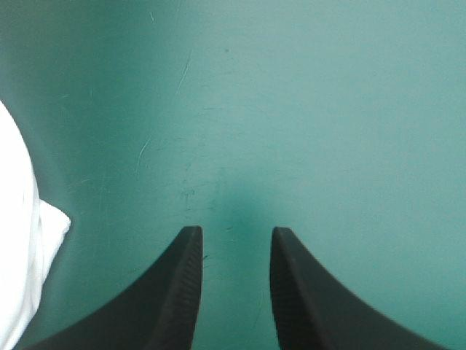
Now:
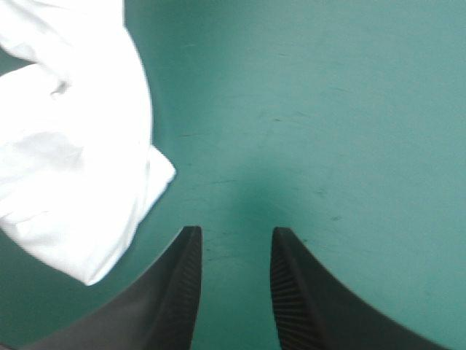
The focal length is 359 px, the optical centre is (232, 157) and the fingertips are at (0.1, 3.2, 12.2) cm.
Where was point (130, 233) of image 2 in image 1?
[36, 294]
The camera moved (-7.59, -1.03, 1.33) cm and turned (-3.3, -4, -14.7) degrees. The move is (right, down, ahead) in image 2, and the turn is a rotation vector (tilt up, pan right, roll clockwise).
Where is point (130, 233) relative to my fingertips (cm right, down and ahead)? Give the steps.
Same point in image 1: (36, 294)
Lens distortion: small
Without the rotation = (36, 294) rotated by (3.3, 4, 14.7) degrees = (46, 219)
Parallax in x = 46 - 130 = -84 px
Pixels from centre = 46 - 232 = -186 px
Depth = (focal length * move right - pixels from centre * move ahead) / parallax = (359 * (-7.59) - (-186) * 1.33) / (-84) = (-2724.81 - (-247.38)) / (-84) = -2477.43 / (-84) = 29.5 cm
Right of the camera = (x - centre x) * depth / focal length = (130 - 232) * 29.5 / 359 = -8.4 cm
Down from the camera = (y - centre y) * depth / focal length = (233 - 157) * 29.5 / 359 = 6.2 cm
Offset = (right, down, depth) - fingertips = (-8.4, 6.2, 29.5) - (0.1, 3.2, 12.2) = (-8.5, 3.0, 17.3) cm
Would closing now pinch that exact spot? no
